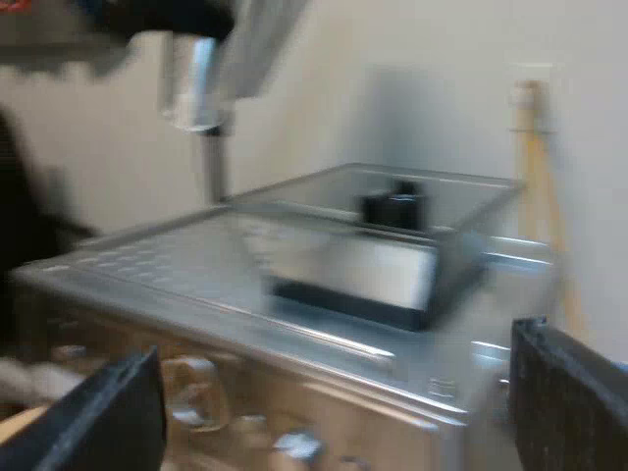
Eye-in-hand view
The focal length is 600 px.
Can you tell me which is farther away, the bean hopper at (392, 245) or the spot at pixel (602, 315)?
The spot at pixel (602, 315).
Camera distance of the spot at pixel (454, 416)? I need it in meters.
Around 0.247 m.
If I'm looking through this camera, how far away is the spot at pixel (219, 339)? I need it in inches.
Around 12.1 in.
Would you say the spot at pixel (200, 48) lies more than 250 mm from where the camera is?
Yes.
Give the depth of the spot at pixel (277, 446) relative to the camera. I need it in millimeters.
Around 293 mm.
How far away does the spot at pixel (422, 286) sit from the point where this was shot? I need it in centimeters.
Around 30.3 cm.
